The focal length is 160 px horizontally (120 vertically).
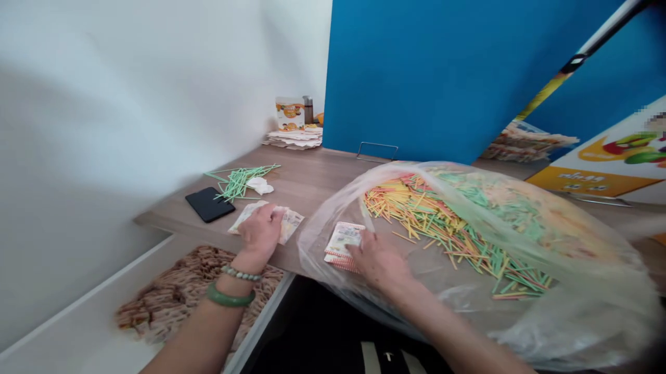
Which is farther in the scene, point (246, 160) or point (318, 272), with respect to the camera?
point (246, 160)

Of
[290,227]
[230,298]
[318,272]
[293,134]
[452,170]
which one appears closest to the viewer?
[230,298]

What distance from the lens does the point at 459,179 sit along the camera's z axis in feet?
1.51

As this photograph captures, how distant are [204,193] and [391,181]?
57.8 centimetres

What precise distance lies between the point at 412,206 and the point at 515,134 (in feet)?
2.08

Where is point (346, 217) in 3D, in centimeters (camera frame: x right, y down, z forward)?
(4.9, 11.1, 43.2)

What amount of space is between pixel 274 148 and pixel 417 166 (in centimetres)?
62.2

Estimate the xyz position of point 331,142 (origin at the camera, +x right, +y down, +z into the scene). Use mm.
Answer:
(18, -258, 721)

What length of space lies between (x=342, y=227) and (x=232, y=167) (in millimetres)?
532

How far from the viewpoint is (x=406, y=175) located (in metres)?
0.49

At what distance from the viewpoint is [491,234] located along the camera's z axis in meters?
0.31

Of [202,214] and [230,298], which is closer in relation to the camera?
[230,298]

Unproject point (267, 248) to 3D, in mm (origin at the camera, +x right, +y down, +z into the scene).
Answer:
(-113, 154, 304)

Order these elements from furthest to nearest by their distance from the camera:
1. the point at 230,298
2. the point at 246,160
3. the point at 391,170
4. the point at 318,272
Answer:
the point at 246,160 → the point at 391,170 → the point at 318,272 → the point at 230,298

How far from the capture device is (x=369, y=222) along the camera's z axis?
41.7 centimetres

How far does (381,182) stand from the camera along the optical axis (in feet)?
1.53

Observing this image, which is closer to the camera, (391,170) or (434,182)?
(434,182)

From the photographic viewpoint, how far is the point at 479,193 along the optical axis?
419 millimetres

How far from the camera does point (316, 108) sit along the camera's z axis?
3.310 ft

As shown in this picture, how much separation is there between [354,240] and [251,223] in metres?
0.23

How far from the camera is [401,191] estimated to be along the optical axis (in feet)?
1.57

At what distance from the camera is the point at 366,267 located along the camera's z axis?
0.26 metres

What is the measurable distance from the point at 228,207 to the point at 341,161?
1.491 feet
